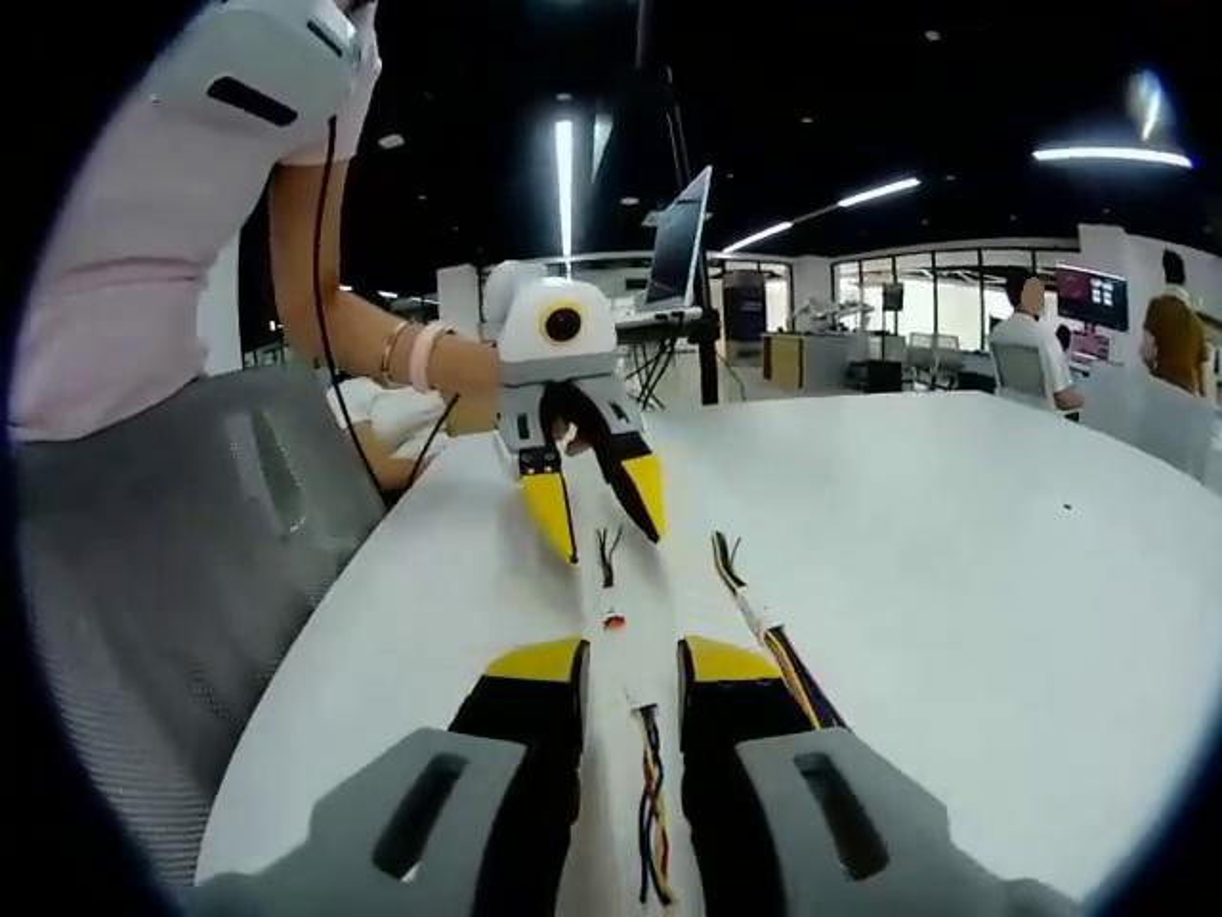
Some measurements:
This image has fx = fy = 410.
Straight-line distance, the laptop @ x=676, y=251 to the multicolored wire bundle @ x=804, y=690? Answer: Approximately 0.694m.
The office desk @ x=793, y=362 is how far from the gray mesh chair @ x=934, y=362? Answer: Estimated: 1.888m.
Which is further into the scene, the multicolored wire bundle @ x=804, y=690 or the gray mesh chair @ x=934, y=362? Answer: I'd go with the gray mesh chair.
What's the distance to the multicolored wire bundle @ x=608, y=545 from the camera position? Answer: Its depth is about 0.258m.
